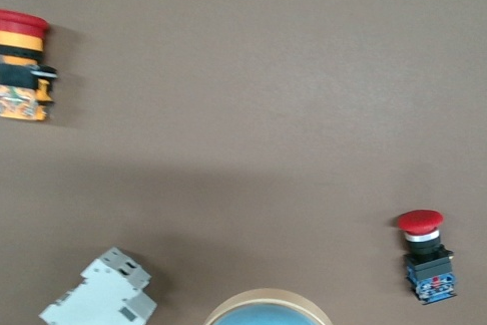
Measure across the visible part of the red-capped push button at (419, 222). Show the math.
True size ≈ 3.6 cm
Opposite edges: (398, 222), (442, 222)
Apparent size = 442 − 398 = 44 px
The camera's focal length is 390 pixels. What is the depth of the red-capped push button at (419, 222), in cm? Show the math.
Distance = focal length × true size / apparent size = 390 × 3.6 / 44 = 31.9 cm
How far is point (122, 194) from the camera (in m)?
0.338
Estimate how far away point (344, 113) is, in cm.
33.4
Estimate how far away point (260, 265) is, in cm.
35.8
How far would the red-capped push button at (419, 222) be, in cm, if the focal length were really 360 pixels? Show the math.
Distance = focal length × true size / apparent size = 360 × 3.6 / 44 = 29.5 cm
